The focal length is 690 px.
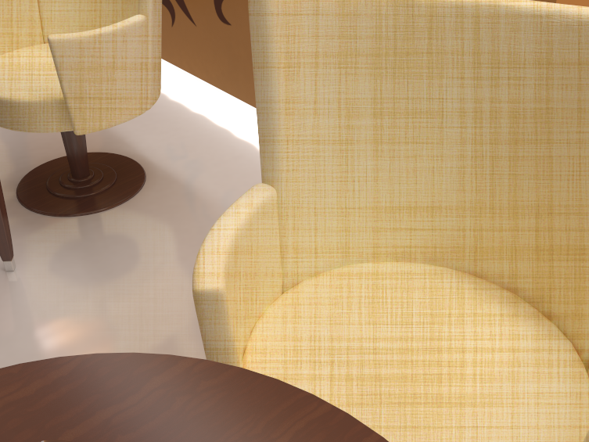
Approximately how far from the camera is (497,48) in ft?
3.93

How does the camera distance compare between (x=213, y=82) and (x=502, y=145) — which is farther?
(x=213, y=82)

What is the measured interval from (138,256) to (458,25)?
4.48 feet

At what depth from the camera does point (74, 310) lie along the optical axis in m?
2.00

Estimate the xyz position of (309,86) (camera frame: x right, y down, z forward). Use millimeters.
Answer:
(26, -239, 1225)

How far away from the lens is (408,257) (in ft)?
4.69

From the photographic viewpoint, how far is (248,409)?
0.82 meters

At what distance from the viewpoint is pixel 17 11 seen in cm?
248

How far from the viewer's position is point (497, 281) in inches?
53.9

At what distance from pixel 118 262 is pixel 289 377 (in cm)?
118

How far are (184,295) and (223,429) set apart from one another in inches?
50.7

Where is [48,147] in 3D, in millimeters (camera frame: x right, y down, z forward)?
(-1026, -307, 2863)

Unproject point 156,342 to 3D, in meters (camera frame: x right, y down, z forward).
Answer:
(-0.38, 0.33, 1.89)

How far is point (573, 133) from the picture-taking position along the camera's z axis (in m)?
1.17

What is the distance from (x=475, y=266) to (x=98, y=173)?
168cm

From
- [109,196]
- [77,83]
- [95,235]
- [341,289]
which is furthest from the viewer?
[109,196]

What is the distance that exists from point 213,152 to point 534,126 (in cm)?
177

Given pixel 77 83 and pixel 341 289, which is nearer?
pixel 341 289

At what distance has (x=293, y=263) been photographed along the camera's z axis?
1350mm

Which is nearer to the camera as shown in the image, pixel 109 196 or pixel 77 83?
pixel 77 83

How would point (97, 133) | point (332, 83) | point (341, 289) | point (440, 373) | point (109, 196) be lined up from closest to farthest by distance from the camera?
point (440, 373) → point (332, 83) → point (341, 289) → point (109, 196) → point (97, 133)

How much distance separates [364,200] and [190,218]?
3.80 ft

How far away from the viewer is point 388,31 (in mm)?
1220
